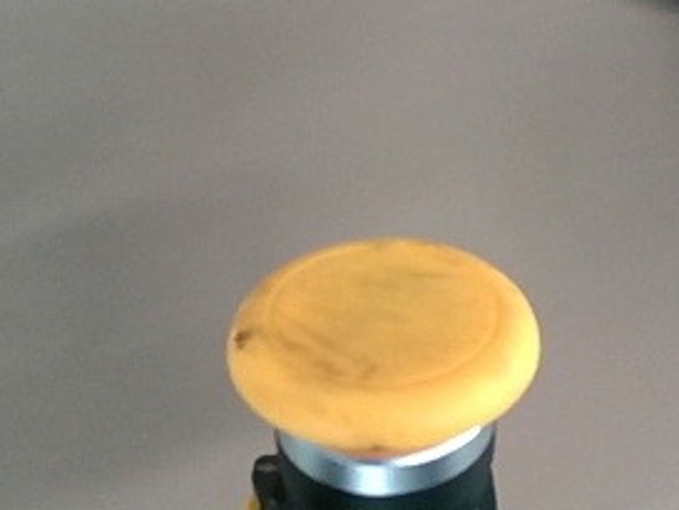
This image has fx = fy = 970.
depth from camera for the yellow-capped button located at column 384, row 339
a) 11.7 centimeters
b) 5.4 centimeters
a
Pixel column 374, row 478 or pixel column 419, row 202: which one is nearer the camera?
a) pixel column 374, row 478
b) pixel column 419, row 202
a
What's the distance to pixel column 637, row 105 from the camera position?
a) 14.9 centimeters
b) 26.6 centimeters
b
Based on this photo, what's the distance between pixel column 436, row 38 and the yellow-capped button located at column 384, row 339?
a) 5.6 centimeters
b) 9.3 centimeters
c) 3.3 centimeters
d) 15.7 centimeters
d
Can you tell if pixel column 667, row 322 is more than 16 centimeters away from the camera?
a) Yes
b) No
a
